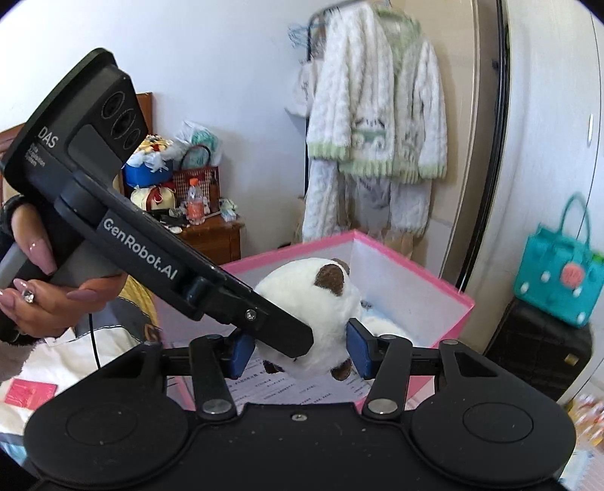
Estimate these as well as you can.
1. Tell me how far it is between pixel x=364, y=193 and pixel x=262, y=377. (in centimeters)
About 123.2 cm
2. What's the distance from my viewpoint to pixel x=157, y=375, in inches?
About 2.7 in
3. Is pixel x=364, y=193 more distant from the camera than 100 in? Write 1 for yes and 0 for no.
0
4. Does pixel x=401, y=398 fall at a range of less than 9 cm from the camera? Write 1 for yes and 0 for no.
1
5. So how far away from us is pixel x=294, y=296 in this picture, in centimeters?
About 13.7 cm
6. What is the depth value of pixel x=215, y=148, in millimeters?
About 1131 mm
